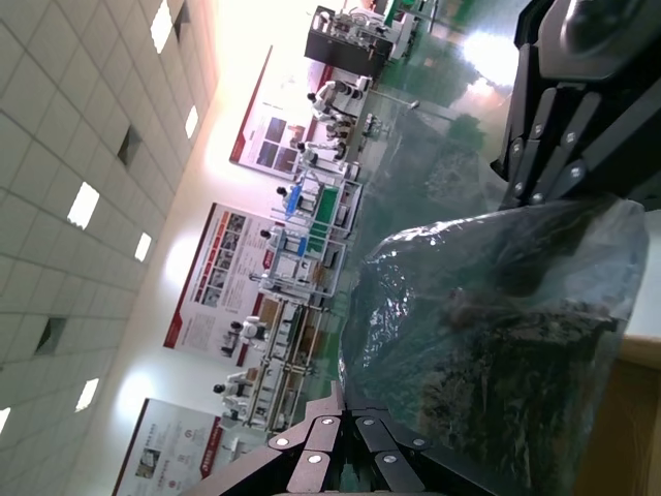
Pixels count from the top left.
Q: Give me the range from the camera to point x=20, y=156.
[1] 5.9 ft
[2] 12.3 ft
A: [2] 12.3 ft
Q: Give me the range from the camera to point x=198, y=264.
[1] 25.4 ft
[2] 62.9 ft
[3] 40.0 ft
[4] 99.0 ft
A: [1] 25.4 ft
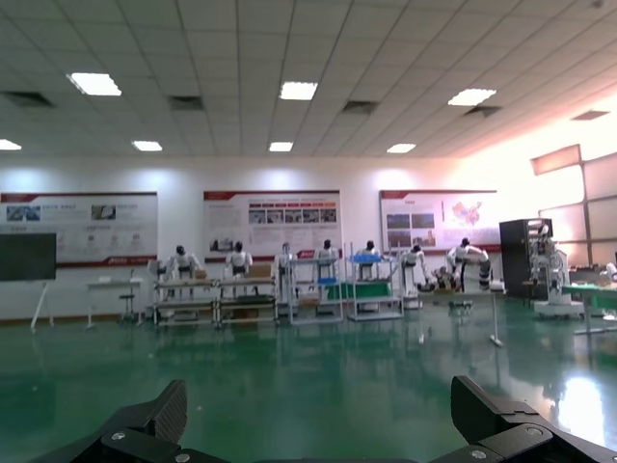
Q: Give me the range from the camera to point x=69, y=66.
[1] 7.9 ft
[2] 11.1 ft
[3] 15.5 ft
[4] 5.6 ft
A: [3] 15.5 ft
Q: Give me the range from the camera to point x=75, y=63.
[1] 24.9 ft
[2] 40.3 ft
[3] 15.3 ft
[4] 65.4 ft
A: [3] 15.3 ft
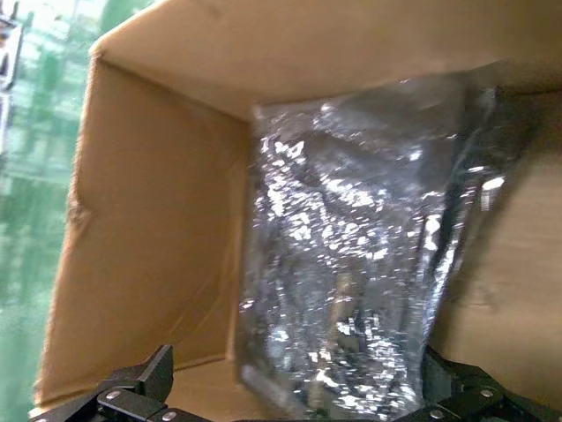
Q: Give me the range from the camera to point x=454, y=136.
[1] 0.3 ft
[2] 0.6 ft
A: [2] 0.6 ft
Q: Give me the range from the camera to point x=395, y=283.
[1] 0.6 ft
[2] 1.2 ft
[3] 0.3 ft
A: [1] 0.6 ft
